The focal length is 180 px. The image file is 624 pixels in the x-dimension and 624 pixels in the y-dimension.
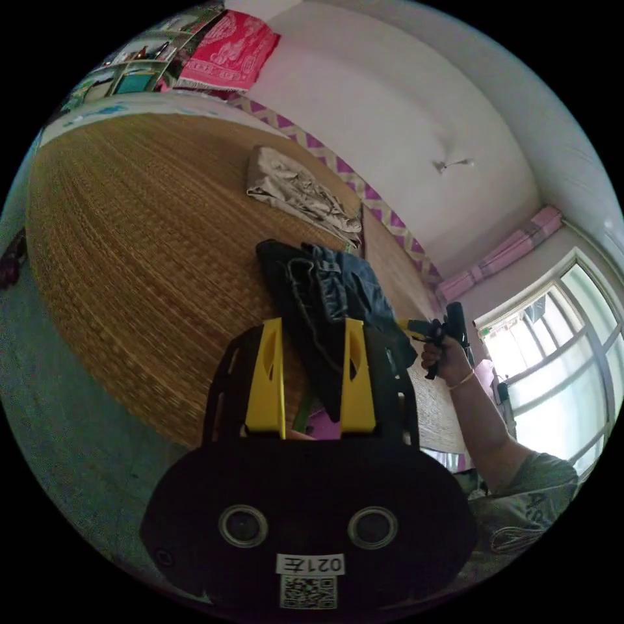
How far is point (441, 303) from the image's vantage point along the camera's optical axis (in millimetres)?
2147

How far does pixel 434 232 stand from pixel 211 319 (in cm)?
257.3

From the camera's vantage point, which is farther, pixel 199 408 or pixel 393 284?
pixel 393 284

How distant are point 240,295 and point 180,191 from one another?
247 mm

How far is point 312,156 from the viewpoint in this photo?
1452 mm

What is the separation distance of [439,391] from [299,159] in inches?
62.58

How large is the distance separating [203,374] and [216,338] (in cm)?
4.2

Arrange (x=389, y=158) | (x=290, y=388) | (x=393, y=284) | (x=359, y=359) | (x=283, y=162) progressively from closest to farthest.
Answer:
(x=359, y=359)
(x=290, y=388)
(x=283, y=162)
(x=393, y=284)
(x=389, y=158)

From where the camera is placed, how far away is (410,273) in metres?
1.456

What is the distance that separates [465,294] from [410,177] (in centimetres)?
160.9

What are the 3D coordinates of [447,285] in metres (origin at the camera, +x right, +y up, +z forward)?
(1.724, 0.423, 2.025)

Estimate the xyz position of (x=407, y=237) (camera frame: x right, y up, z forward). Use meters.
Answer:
(1.148, 1.000, 2.019)

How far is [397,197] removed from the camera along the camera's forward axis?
1724mm

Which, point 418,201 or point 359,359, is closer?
point 359,359

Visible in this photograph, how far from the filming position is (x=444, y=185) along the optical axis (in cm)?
147.1

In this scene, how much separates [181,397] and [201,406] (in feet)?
0.073

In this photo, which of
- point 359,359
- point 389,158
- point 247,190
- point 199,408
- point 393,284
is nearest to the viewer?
point 359,359

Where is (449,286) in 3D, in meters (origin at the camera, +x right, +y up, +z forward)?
(1.731, 0.393, 1.996)

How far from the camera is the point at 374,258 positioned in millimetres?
834

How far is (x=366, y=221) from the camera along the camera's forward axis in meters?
1.253

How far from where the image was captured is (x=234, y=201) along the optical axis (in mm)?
318

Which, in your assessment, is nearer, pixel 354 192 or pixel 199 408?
pixel 199 408

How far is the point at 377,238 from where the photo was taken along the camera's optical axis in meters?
1.183
